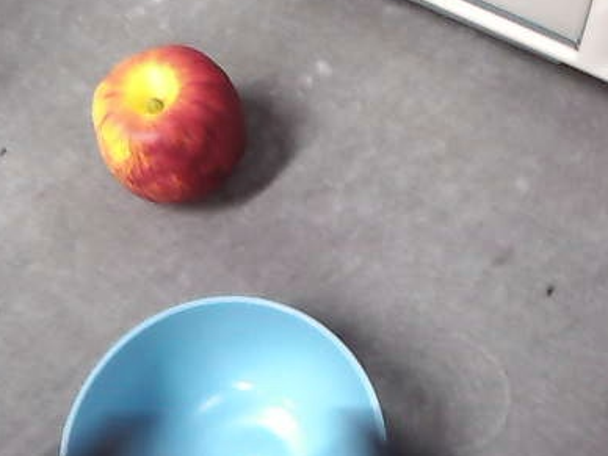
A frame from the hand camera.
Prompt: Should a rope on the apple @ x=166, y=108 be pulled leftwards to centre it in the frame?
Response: No.

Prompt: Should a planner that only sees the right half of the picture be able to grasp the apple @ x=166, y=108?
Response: No.

